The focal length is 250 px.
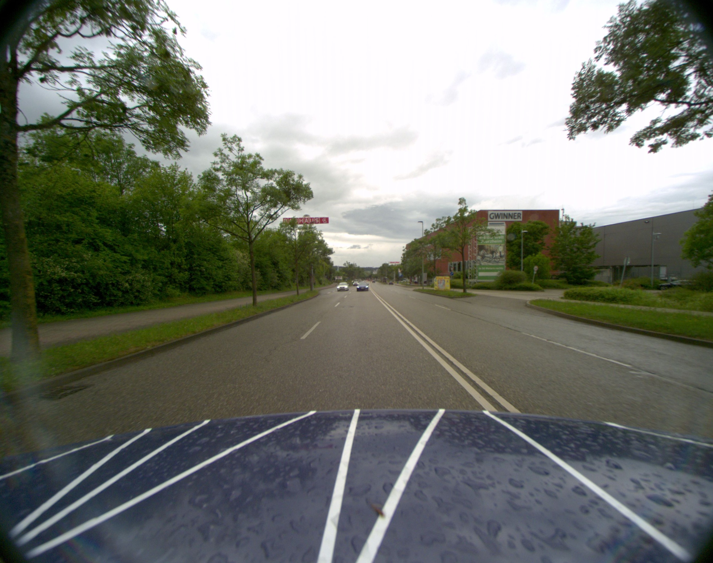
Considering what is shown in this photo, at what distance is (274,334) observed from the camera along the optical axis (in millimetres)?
8397

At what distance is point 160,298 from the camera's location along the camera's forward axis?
16944 mm

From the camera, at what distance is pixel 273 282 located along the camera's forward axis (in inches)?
1347

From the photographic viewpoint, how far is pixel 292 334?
27.3ft

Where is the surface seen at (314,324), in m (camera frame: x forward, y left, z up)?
(10.05, 1.75, -1.62)

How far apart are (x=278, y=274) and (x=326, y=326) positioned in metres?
28.5

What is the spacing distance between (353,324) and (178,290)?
53.8 feet

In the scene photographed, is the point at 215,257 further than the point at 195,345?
Yes

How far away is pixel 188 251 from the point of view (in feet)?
66.4

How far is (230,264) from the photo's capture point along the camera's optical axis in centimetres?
2333

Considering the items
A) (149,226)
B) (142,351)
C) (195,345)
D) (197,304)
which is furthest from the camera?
(197,304)

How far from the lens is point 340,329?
29.0 ft

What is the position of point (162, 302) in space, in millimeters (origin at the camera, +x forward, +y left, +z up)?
(16659, 13001, -1210)

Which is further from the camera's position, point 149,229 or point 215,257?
point 215,257

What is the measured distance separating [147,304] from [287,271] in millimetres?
23032

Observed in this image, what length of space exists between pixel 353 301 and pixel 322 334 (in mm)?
11796

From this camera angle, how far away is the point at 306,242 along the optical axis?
21526mm

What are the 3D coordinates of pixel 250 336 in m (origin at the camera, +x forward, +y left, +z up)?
(8.09, 3.47, -1.69)

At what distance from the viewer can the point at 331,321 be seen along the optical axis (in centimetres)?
1059

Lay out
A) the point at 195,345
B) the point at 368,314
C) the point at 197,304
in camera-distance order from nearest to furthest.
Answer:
the point at 195,345, the point at 368,314, the point at 197,304

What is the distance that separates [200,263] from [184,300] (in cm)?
358

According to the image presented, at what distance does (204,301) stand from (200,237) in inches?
262

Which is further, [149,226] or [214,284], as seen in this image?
[214,284]
